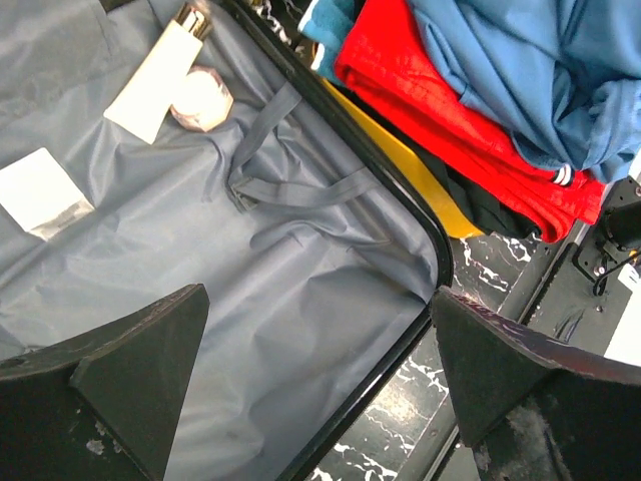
Q1. In this picture, how far from the camera is the spot at <497, 274>?
A1. Depth: 521 mm.

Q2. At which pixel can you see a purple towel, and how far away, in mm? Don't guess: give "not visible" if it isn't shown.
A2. not visible

Q3. The red garment and the spot at <180, 309>: which of them is farther from the lens? Don't guess: give "not visible" if it isn't shown.
A3. The red garment sits farther back.

Q4. I'm wondering how far the spot at <244, 178> is from the spot at <148, 264>.
A4. I'd say 134 mm.

